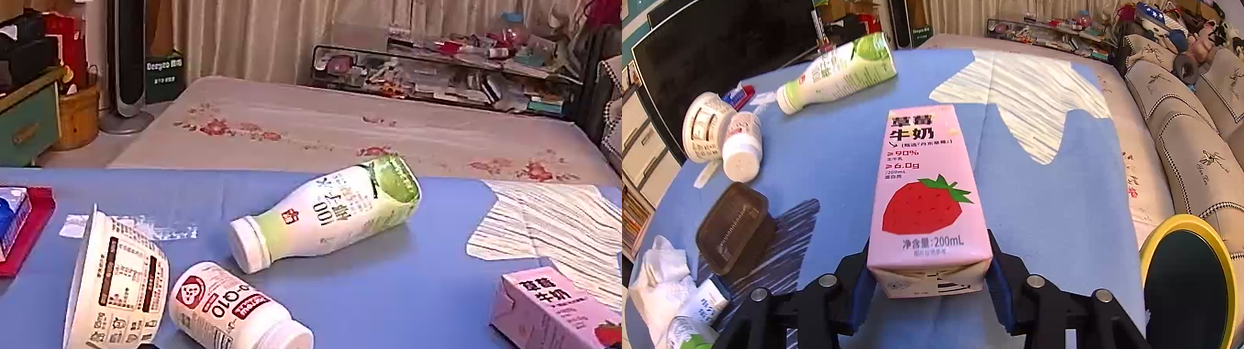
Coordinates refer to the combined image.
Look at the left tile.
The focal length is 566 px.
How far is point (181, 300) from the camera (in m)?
0.316
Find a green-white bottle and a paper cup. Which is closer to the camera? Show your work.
Green-white bottle: at (326, 209), depth ≈ 40.9 cm
Paper cup: at (116, 284), depth ≈ 27.8 cm
Compare the depths: 27.8 < 40.9
Answer: paper cup
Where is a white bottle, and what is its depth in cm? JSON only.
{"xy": [239, 320], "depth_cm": 30.0}
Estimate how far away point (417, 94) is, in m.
2.526
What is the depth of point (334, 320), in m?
0.372
